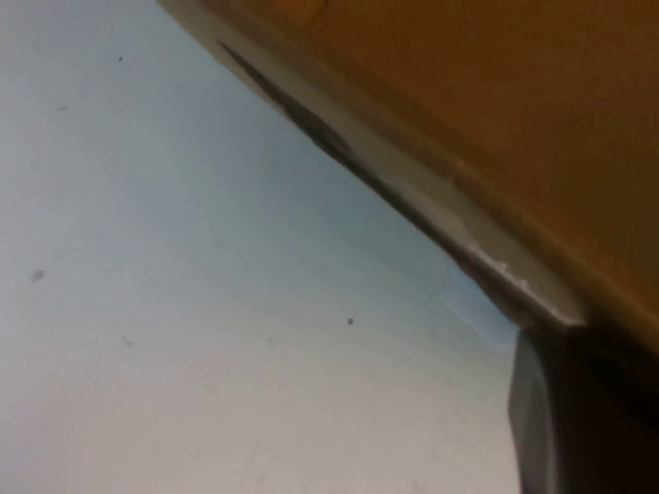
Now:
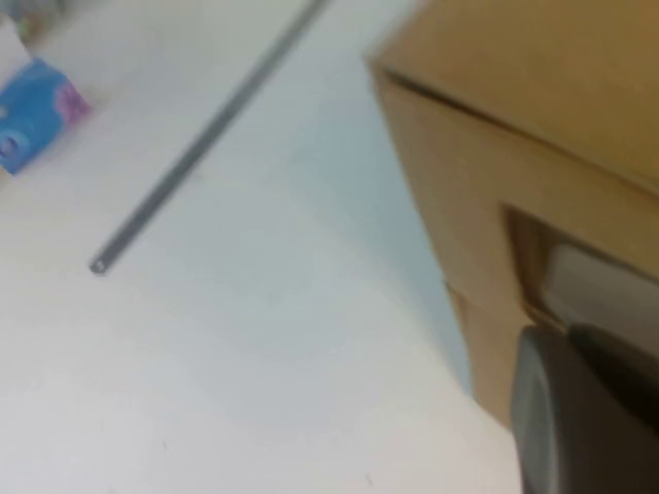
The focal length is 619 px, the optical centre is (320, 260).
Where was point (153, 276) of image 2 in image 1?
out of view
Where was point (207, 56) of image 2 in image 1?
out of view
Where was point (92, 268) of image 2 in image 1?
out of view
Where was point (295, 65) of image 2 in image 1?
out of view
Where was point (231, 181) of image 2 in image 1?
out of view
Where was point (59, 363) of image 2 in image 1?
out of view
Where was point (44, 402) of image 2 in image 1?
out of view
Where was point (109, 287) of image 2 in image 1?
out of view
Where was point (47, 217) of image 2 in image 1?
out of view
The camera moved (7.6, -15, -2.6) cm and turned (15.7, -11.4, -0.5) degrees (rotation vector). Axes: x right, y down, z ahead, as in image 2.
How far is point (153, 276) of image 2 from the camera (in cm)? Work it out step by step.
Match in image 1: out of view, so can't triangulate
Depth by eye ≈ 60.6 cm
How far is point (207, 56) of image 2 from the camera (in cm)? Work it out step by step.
Match in image 1: out of view, so can't triangulate
Depth by eye ≈ 79.8 cm
